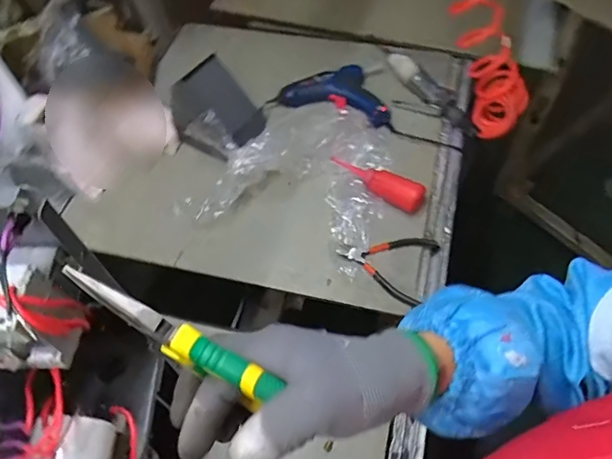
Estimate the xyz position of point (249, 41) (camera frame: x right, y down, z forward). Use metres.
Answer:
(-0.136, -0.453, 1.183)

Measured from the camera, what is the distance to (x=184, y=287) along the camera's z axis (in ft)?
2.681

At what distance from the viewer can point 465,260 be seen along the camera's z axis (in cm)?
163.8

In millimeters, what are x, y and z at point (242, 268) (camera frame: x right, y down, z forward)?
(-98, 61, 761)

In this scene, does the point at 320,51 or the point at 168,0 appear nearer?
the point at 320,51

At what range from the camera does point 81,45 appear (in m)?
0.902

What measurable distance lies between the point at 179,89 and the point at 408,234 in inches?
18.51

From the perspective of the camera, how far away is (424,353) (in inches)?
11.55

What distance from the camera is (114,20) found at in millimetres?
1119

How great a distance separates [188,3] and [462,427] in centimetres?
200.6

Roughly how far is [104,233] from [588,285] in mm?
687

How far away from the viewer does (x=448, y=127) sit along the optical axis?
0.943 metres

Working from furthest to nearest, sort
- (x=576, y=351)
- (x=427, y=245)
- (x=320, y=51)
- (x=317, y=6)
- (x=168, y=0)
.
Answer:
(x=168, y=0), (x=317, y=6), (x=320, y=51), (x=427, y=245), (x=576, y=351)

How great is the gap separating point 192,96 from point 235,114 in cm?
11.4

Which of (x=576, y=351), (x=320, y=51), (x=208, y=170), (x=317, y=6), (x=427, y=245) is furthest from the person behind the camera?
(x=317, y=6)

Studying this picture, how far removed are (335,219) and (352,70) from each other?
0.356 meters

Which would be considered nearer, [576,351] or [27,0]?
[576,351]

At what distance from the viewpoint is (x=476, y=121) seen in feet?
3.112

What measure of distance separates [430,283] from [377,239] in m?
0.108

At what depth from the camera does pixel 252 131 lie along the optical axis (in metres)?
0.990

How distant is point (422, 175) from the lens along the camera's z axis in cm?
89.0

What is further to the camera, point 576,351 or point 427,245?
point 427,245

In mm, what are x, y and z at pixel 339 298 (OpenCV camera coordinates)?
(50, 103, 733)
